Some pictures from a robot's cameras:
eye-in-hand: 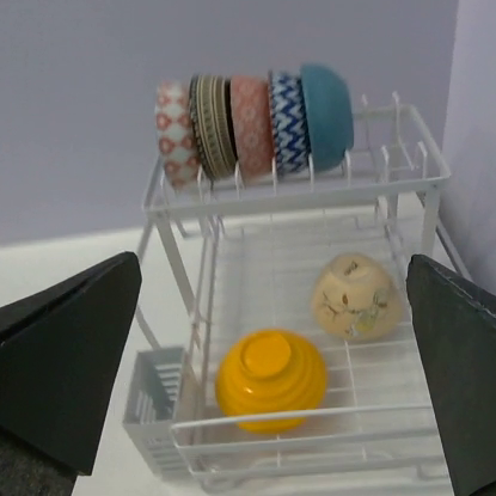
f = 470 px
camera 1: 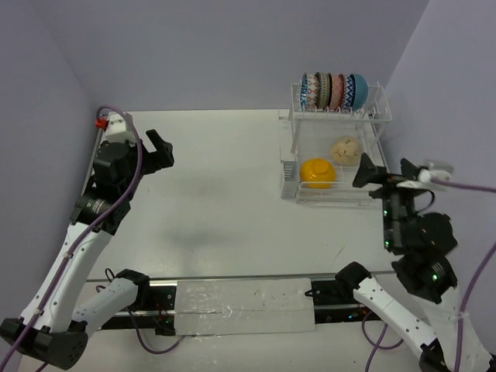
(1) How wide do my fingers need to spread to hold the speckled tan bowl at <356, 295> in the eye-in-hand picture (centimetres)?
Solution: 10.8 centimeters.
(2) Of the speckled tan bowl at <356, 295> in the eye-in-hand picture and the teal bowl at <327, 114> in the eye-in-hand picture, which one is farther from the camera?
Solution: The speckled tan bowl.
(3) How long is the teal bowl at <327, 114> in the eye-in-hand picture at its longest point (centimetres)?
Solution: 10.1 centimeters.
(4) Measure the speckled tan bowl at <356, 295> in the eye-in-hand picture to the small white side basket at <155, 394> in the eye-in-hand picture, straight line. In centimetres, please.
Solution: 24.5 centimeters.
